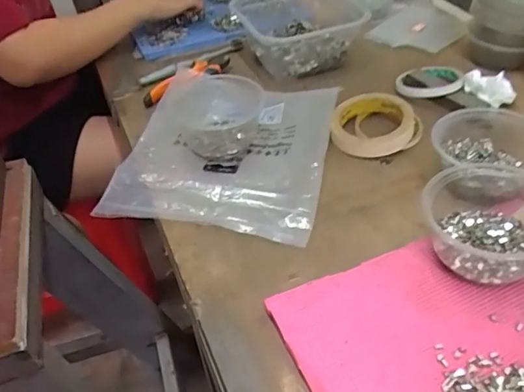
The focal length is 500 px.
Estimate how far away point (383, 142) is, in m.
0.593
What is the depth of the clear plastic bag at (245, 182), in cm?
59.6
